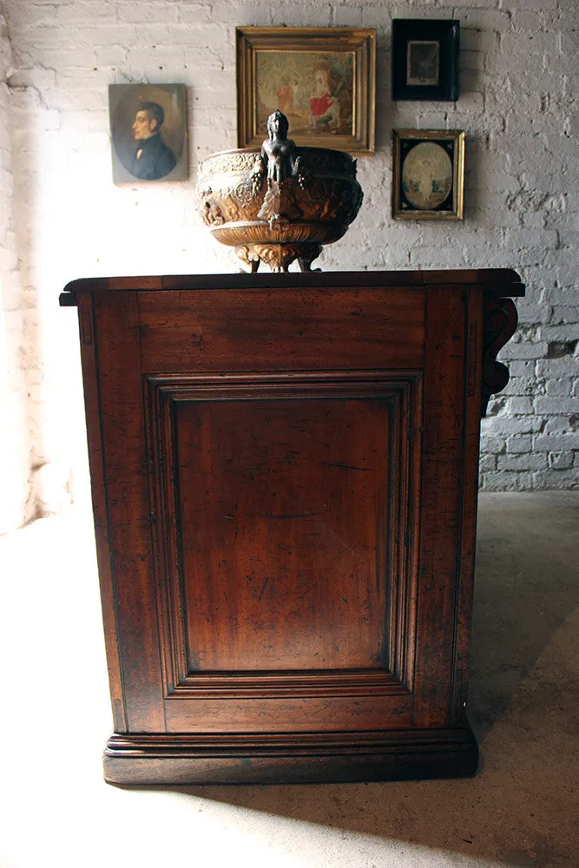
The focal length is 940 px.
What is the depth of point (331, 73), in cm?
324.6
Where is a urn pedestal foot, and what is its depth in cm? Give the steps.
Position in the image: (279, 255)
Edge pixels: (238, 255), (319, 255)
Size in the image = 319 − 238 = 81 px
Real size ≈ 15.7 cm
Distance from the camera = focal length × real size / size in the image = 940 × 15.7 / 81 = 182.2 cm
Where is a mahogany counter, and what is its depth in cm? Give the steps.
Position in the image: (290, 516)
Edge pixels: (276, 780), (300, 277)
Size in the image = √((300 − 276)² + (780 − 277)²) = 504 px
Real size ≈ 87.7 cm
Distance from the camera = focal length × real size / size in the image = 940 × 87.7 / 504 = 163.6 cm
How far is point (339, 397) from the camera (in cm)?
160.8
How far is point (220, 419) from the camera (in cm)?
161.0
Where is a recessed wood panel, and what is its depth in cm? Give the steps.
Position in the image: (283, 533)
Edge pixels: (280, 377), (288, 694)
Size in the image = √((288 − 280)² + (694 − 377)²) = 317 px
Real size ≈ 55.6 cm
Distance from the camera = focal length × real size / size in the image = 940 × 55.6 / 317 = 164.9 cm
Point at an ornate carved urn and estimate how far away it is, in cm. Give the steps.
Position in the image: (279, 198)
Edge pixels: (200, 201), (362, 196)
Size in the image = √((362 − 200)² + (201 − 196)²) = 162 px
Real size ≈ 30.1 cm
Distance from the camera = focal length × real size / size in the image = 940 × 30.1 / 162 = 174.7 cm
